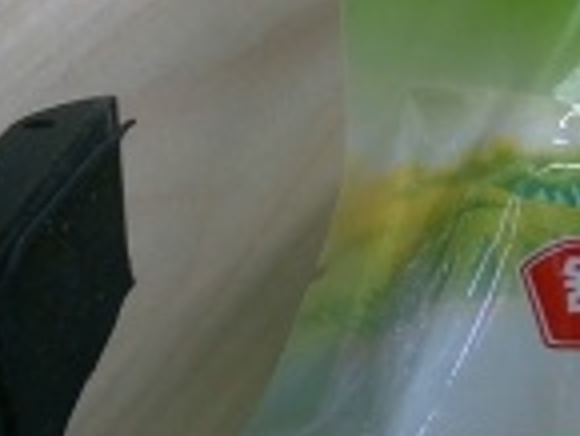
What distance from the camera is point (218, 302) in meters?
0.148

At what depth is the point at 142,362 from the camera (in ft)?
0.473

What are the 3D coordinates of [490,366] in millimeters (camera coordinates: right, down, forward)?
(29, 21, 127)

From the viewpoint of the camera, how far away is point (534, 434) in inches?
4.83

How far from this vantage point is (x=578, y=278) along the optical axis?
5.06 inches

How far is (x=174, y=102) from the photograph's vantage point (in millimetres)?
153

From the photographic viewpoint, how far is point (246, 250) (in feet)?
0.492

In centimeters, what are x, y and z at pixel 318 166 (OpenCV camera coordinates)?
(0.5, -0.9, 15.5)

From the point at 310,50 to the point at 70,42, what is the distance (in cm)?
4.2

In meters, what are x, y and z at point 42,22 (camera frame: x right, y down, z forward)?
(-0.043, -0.034, 0.151)

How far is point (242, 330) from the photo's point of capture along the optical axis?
0.148 m

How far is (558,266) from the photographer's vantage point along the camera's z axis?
129 mm

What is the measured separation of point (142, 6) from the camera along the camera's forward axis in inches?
6.10
